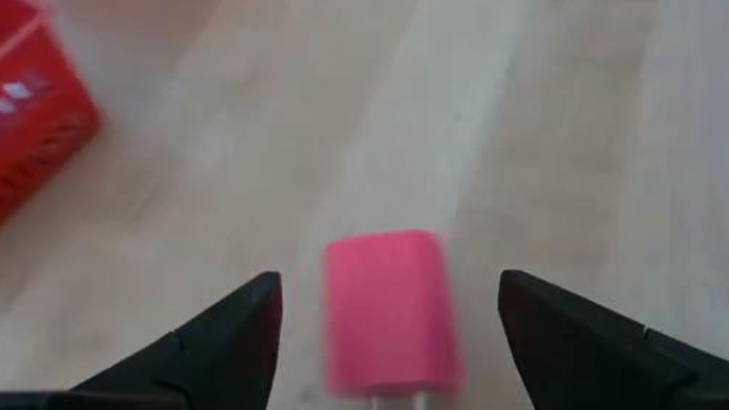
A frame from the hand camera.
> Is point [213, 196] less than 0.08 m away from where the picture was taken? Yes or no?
no
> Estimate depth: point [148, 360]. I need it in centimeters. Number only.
6.6
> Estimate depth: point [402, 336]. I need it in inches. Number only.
5.2
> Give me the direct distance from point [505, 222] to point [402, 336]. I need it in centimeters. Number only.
5.9
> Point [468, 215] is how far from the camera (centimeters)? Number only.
16.8
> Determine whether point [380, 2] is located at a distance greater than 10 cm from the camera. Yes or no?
yes
